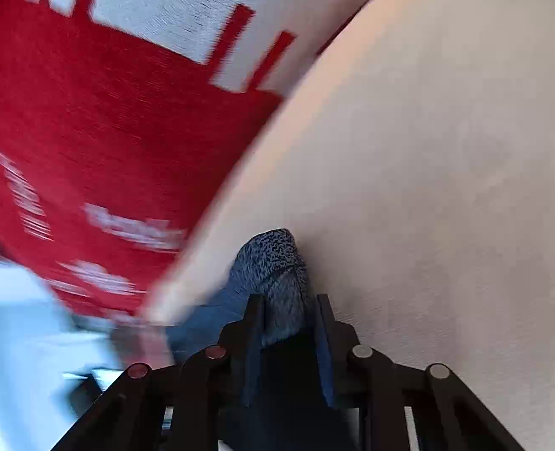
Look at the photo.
From the camera's viewpoint, is point (198, 142) closer in than point (347, 386)? Answer yes or no. -> No.
Report the point-to-point distance between point (468, 375) and point (239, 347). Use metres. Roughly is fine. -> 0.11 m.
From the camera, how far is point (384, 26), in metres? Roughly is fine. -> 0.10 m.
